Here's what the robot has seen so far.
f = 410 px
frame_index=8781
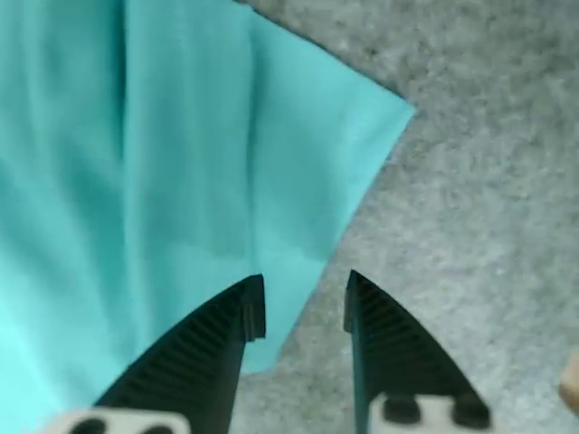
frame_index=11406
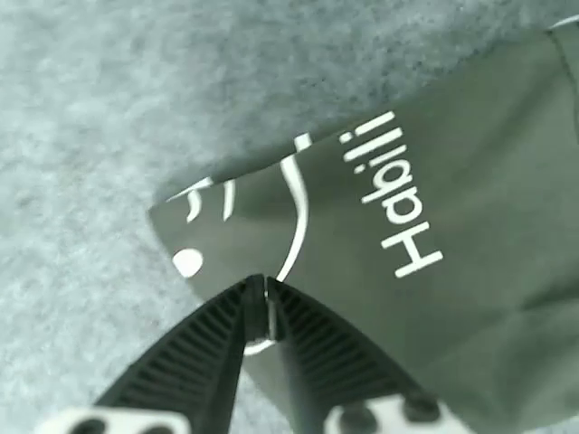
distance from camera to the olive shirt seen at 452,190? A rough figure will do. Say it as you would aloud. fifteen centimetres
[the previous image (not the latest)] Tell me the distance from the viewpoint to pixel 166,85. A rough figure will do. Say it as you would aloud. eleven centimetres
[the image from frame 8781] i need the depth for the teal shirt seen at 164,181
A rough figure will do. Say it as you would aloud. thirteen centimetres
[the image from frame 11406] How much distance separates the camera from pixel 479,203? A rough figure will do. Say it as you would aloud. fifteen centimetres
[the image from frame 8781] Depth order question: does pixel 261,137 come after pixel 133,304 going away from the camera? no
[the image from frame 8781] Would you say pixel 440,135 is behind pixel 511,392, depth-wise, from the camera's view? no
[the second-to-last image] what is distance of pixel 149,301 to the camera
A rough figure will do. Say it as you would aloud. fourteen centimetres
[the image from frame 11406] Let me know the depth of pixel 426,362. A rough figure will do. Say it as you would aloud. sixteen centimetres
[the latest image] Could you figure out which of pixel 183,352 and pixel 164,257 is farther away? pixel 164,257
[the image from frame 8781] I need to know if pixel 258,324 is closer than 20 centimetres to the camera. yes
